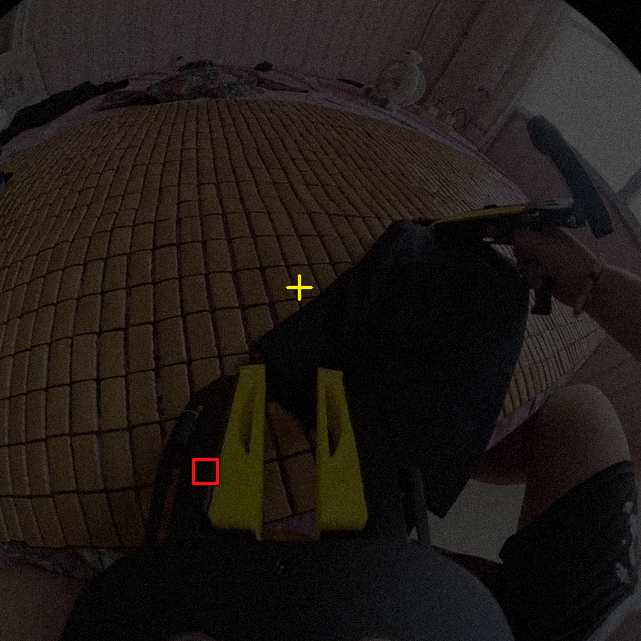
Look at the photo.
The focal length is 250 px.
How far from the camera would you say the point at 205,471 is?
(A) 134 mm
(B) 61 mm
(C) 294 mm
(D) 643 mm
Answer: B
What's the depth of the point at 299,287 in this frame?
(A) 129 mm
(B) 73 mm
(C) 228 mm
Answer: C
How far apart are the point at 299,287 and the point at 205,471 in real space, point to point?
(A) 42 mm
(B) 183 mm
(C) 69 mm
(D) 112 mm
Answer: B
